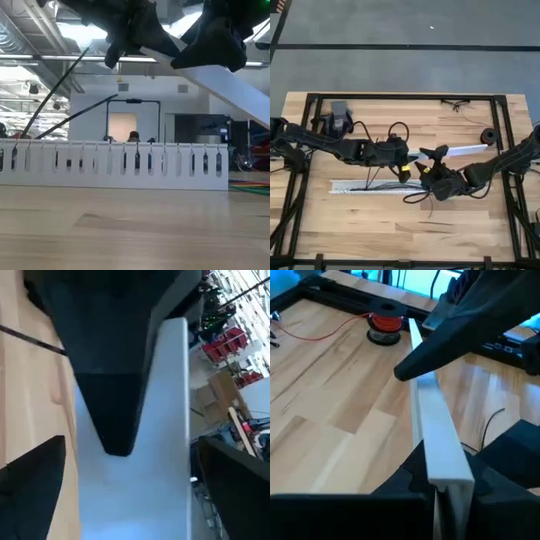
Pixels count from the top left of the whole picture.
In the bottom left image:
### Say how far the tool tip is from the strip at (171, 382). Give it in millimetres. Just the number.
32

